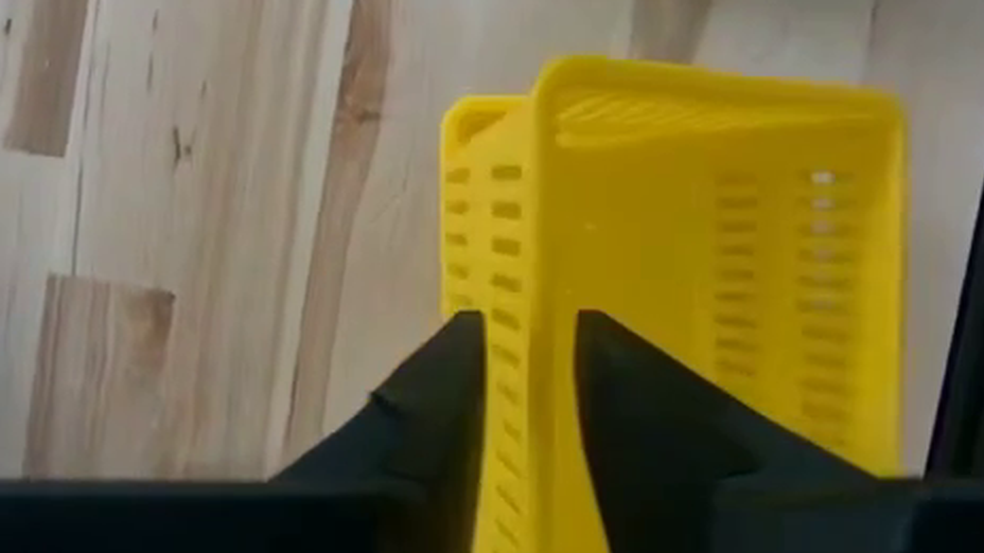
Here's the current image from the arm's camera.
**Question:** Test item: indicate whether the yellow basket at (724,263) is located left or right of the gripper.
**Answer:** right

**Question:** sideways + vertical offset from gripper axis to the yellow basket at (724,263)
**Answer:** right by 0.062 metres, down by 0.024 metres

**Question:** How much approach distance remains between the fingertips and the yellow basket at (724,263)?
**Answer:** 0.089 metres

